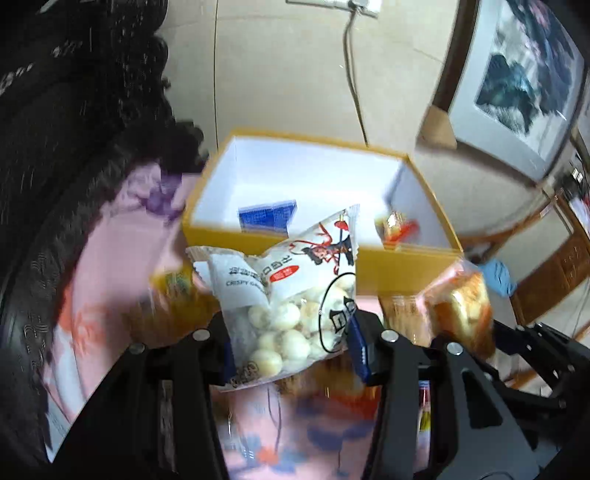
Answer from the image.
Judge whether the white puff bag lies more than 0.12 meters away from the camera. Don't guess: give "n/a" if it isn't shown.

No

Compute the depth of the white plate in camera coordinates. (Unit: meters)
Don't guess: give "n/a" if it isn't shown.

n/a

